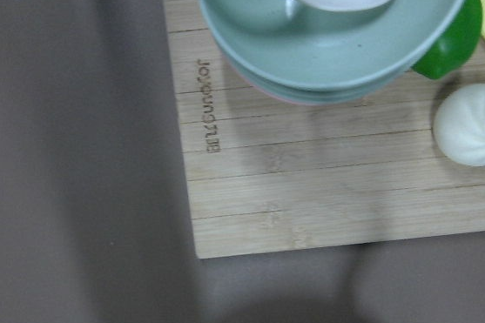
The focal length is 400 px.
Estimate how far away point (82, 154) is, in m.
0.322
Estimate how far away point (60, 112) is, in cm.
31.8
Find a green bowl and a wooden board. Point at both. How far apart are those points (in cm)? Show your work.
Green bowl: pixel (305, 49), depth ≈ 24.7 cm
Wooden board: pixel (353, 171), depth ≈ 31.5 cm
Gap in the image plane ≈ 8.8 cm
Depth gap = 31.5 - 24.7 = 6.8 cm
Total distance = sqrt(gap in the image plane^2 + depth gap^2) = sqrt(8.8^2 + 6.8^2) = 11.1 cm
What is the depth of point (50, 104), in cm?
31.8
